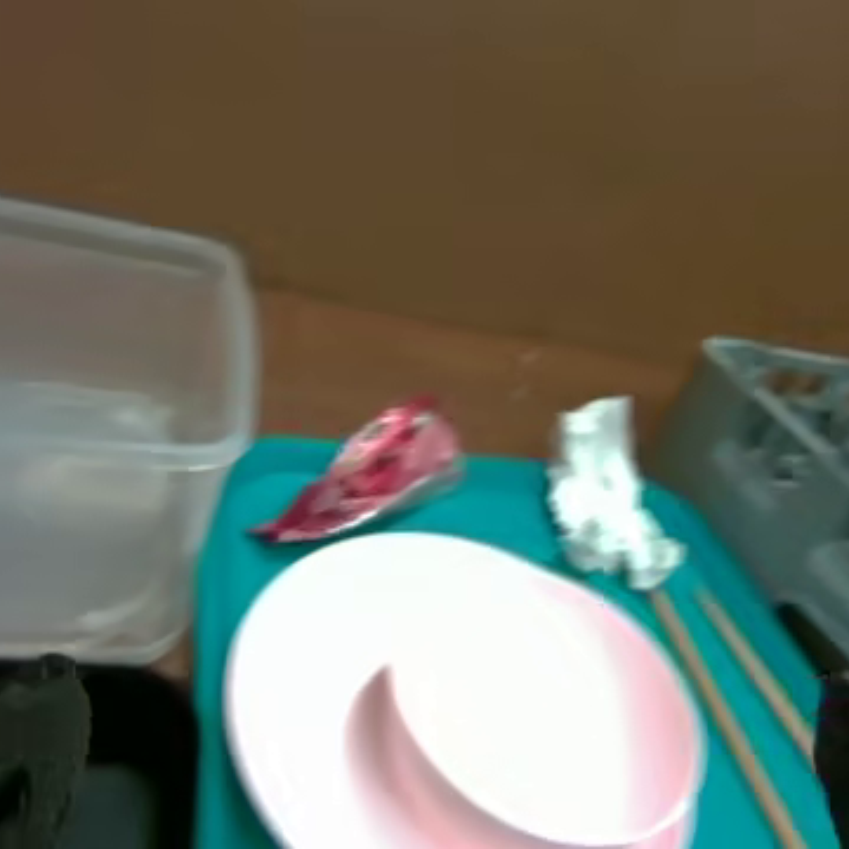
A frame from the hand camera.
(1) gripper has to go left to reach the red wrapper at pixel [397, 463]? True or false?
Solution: true
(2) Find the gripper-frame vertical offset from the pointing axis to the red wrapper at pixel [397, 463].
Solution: down by 12.9 centimeters
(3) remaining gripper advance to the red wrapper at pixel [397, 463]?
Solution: approx. 29.4 centimeters
